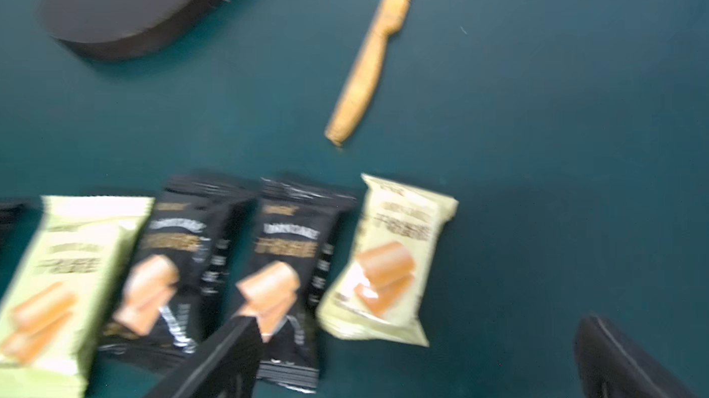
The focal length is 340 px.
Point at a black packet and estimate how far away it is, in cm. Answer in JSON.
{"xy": [163, 317], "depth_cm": 16.2}
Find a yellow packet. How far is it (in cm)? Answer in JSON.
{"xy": [33, 361], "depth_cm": 16.1}
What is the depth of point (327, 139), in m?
0.237
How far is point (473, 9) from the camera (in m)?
0.309
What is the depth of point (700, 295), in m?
0.186
